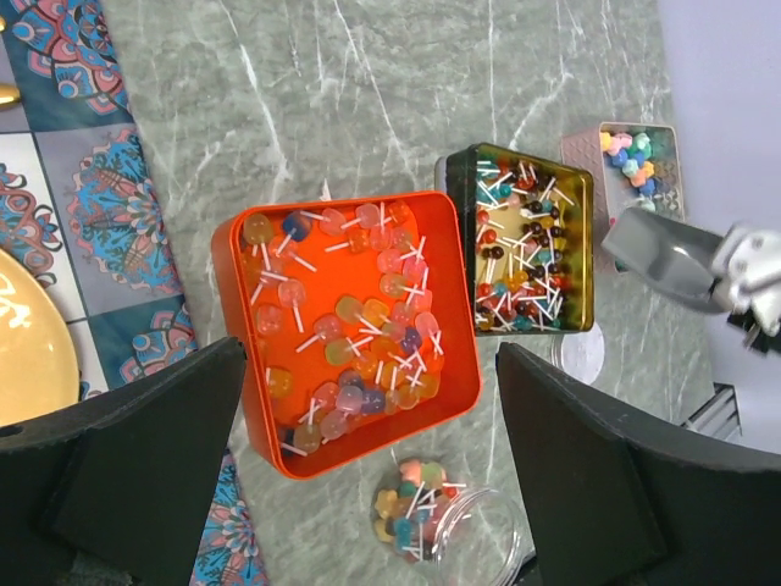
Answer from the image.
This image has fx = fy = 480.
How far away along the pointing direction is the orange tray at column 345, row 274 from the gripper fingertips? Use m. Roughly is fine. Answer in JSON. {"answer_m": 0.18}
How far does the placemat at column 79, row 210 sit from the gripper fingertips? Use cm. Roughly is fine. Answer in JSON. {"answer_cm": 25}
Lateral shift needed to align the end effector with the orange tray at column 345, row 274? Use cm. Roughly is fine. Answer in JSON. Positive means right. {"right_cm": -3}
